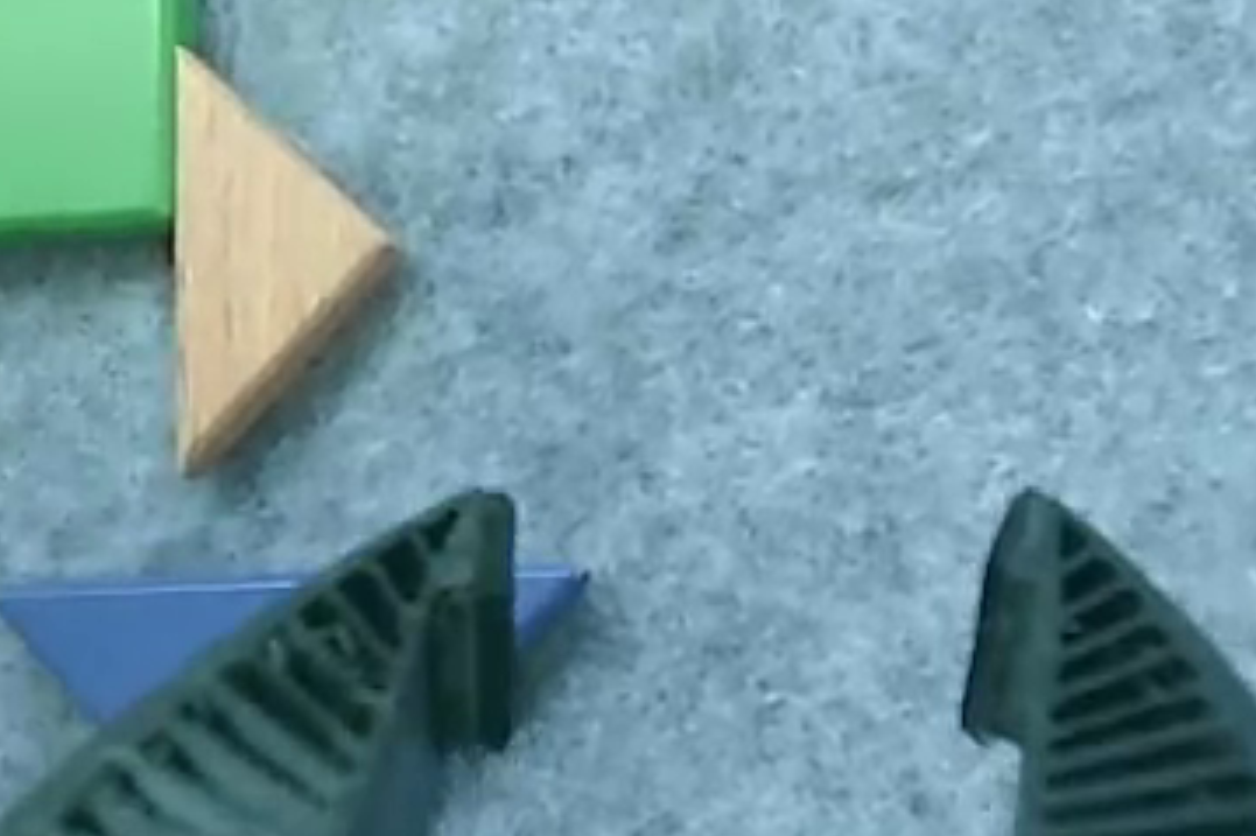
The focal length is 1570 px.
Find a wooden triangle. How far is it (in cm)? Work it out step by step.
Location: (260, 260)
Edges: (176, 260), (397, 260)
Size in the image = 397 - 176 = 221 px
Actual size ≈ 2.5 cm
Distance = focal length · actual size / size in the image = 1570 · 2.5 / 221 = 17.8 cm
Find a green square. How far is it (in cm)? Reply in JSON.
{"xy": [40, 85], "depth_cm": 18.2}
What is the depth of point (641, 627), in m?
0.171
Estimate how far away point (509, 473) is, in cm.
17.5
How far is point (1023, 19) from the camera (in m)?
0.174
